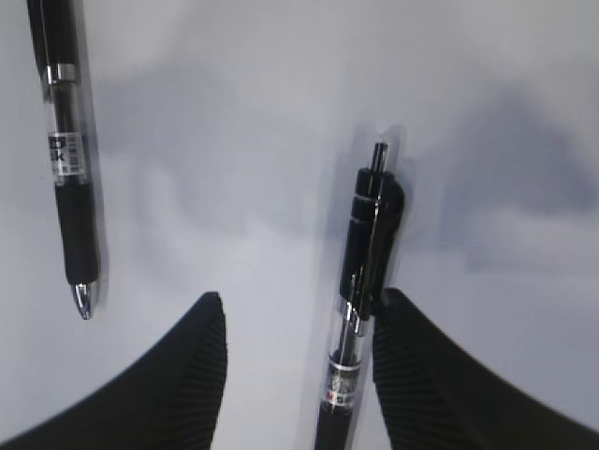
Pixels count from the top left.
**how do i move the hand so it points straight at the pen at (51, 16), left/right and up/down**
Needs 8.1 cm to the left and 6.7 cm up to point at the pen at (51, 16).

**Please report the distance between the lens and the pen at (51, 16).**
Its depth is about 15.6 cm.

